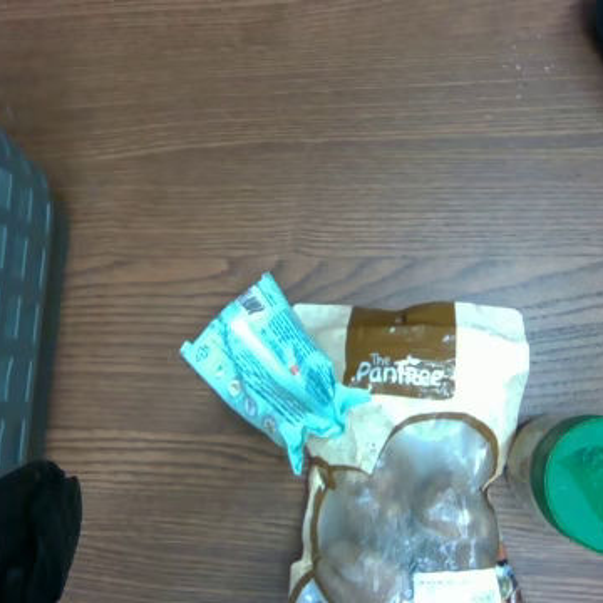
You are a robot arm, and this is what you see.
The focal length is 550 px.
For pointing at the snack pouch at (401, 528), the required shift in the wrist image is down.
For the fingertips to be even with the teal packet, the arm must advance 215 mm.
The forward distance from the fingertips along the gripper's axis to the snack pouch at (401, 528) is 153 mm.
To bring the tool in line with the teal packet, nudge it left.
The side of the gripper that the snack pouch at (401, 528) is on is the right.
